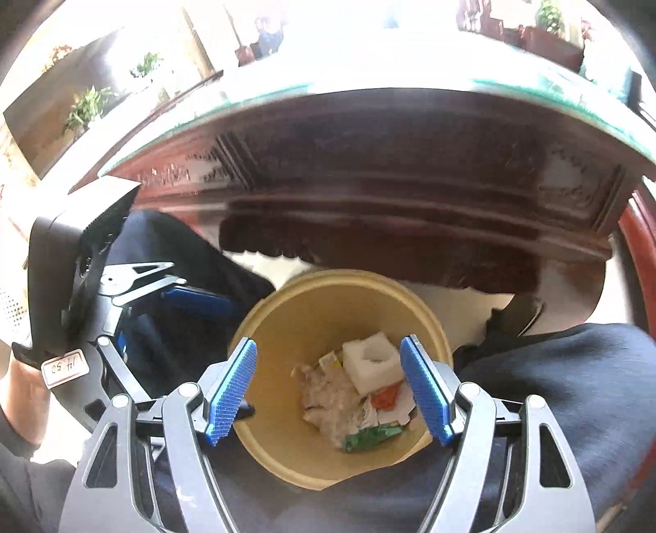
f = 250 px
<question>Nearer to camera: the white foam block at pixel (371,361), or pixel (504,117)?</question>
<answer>pixel (504,117)</answer>
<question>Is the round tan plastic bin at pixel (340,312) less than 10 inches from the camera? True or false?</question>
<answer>False</answer>
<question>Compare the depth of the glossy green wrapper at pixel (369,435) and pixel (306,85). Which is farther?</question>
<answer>glossy green wrapper at pixel (369,435)</answer>
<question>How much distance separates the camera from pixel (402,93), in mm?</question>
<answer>143</answer>
